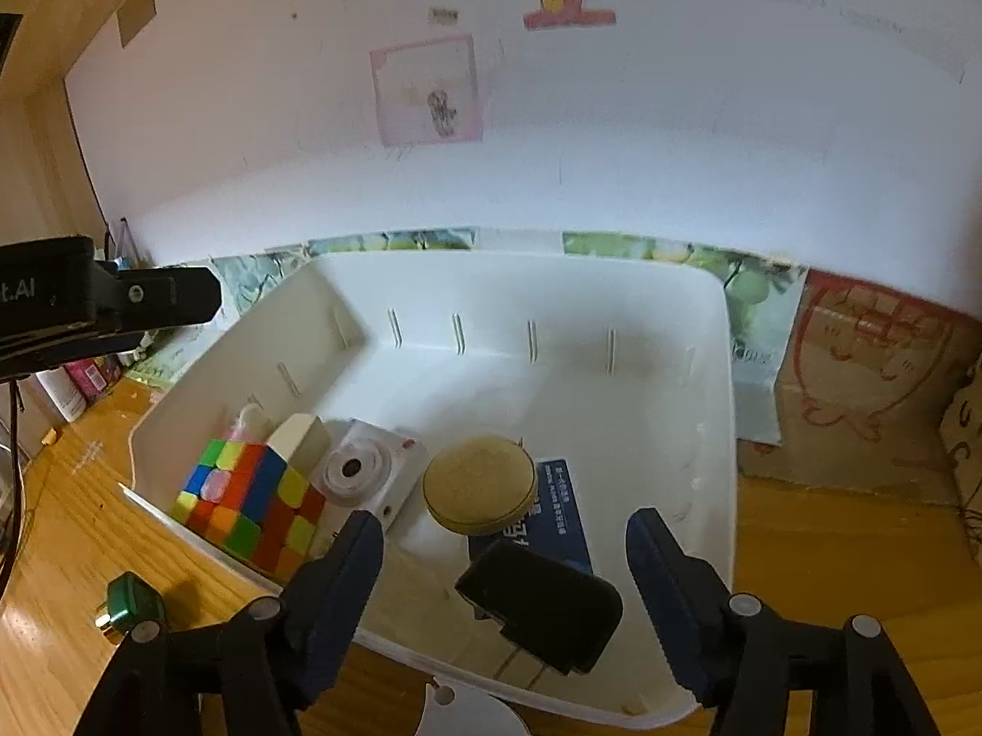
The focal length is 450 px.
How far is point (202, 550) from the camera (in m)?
0.142
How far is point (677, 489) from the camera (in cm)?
23.6
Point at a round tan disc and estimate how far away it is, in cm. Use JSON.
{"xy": [482, 483], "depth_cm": 20.0}
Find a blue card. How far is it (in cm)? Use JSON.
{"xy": [562, 512], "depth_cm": 19.8}
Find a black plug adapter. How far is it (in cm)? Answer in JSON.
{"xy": [543, 603], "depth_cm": 14.7}
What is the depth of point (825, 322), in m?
0.236
